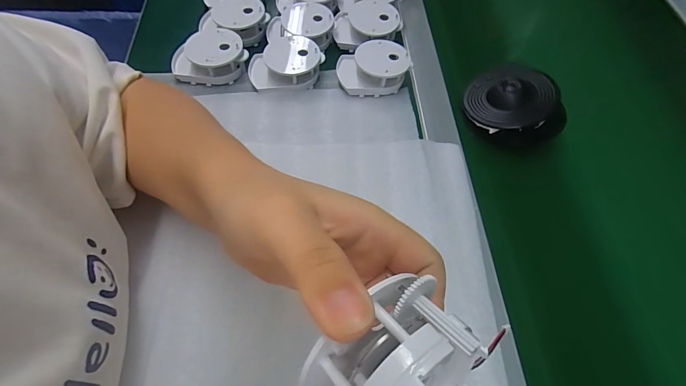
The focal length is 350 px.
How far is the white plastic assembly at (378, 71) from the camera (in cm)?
41.8
